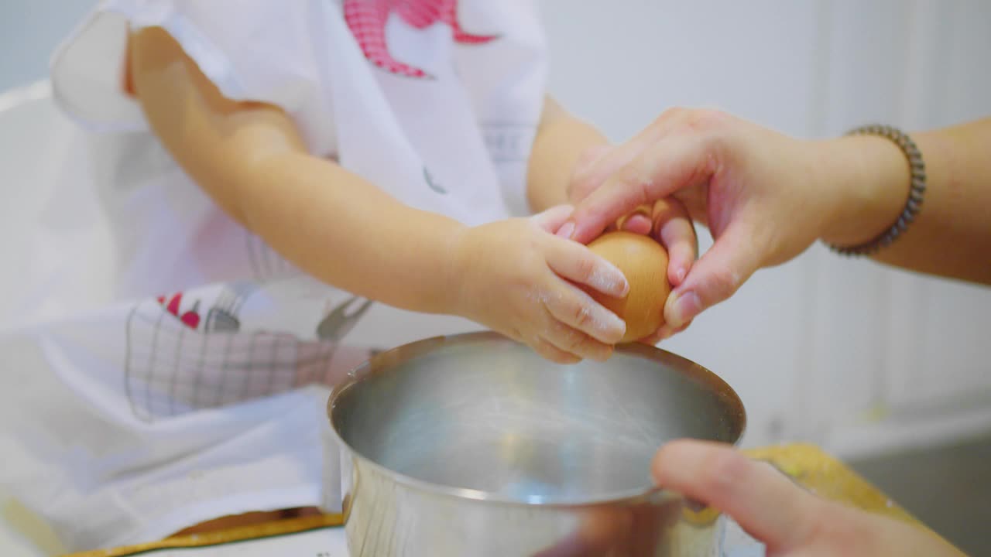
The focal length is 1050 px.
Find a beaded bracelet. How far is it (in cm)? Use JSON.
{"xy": [913, 190], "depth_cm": 52.2}
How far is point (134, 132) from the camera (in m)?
0.62
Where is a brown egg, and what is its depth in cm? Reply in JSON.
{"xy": [639, 279], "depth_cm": 40.2}
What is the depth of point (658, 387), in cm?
41.8
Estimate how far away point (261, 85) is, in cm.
51.7
